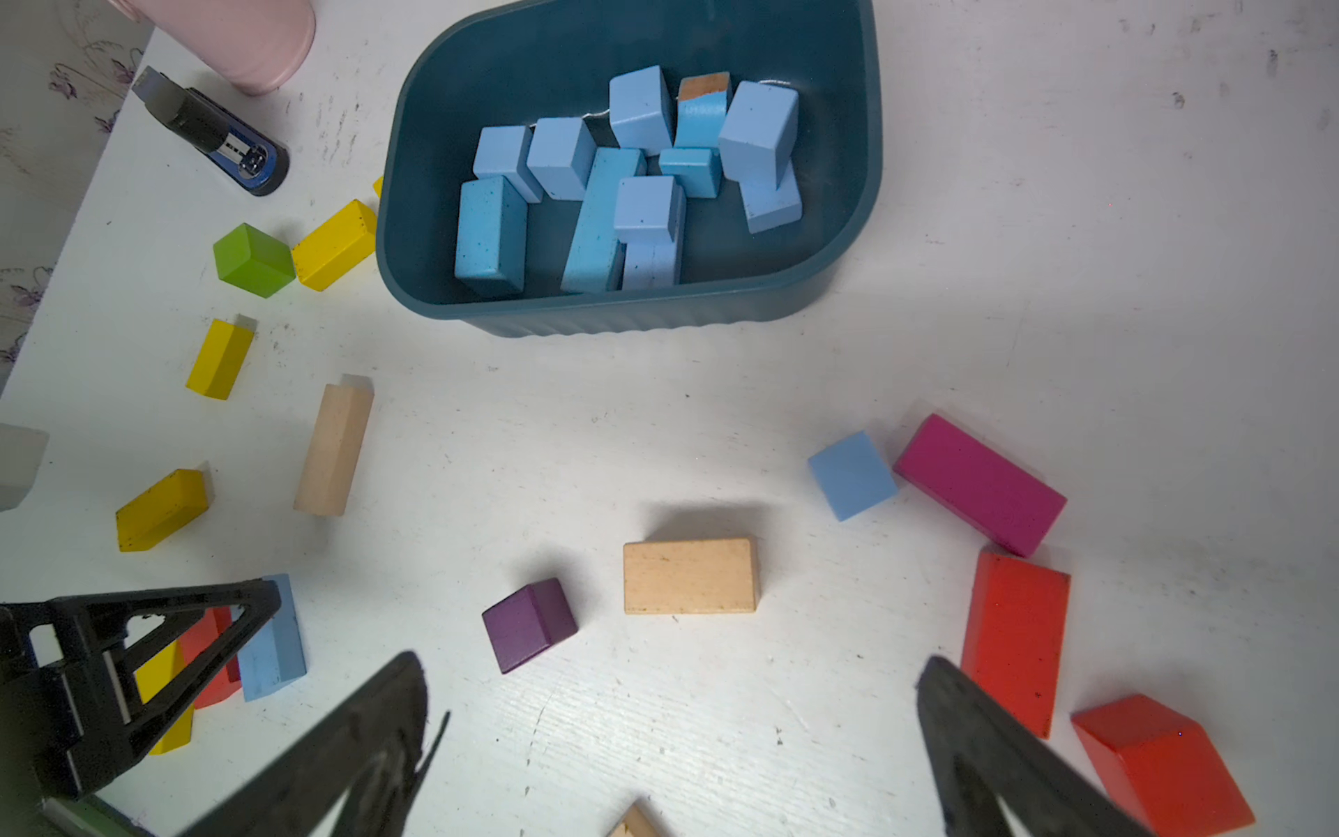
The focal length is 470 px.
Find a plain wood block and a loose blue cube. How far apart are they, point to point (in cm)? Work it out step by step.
Plain wood block: pixel (688, 576), depth ≈ 21.0 cm
Loose blue cube: pixel (851, 476), depth ≈ 21.6 cm
Gap across the image ≈ 8.5 cm
Depth gap = 21.6 - 21.0 = 0.6 cm
Distance = √(gap across the image² + depth gap²) = √(8.5² + 0.6²) = 8.5 cm
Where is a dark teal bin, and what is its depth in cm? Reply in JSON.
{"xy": [849, 239], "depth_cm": 18.4}
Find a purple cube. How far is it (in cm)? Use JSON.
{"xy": [530, 623], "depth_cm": 22.2}
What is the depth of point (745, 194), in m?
0.251
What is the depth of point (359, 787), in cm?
8.0
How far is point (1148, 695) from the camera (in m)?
0.188
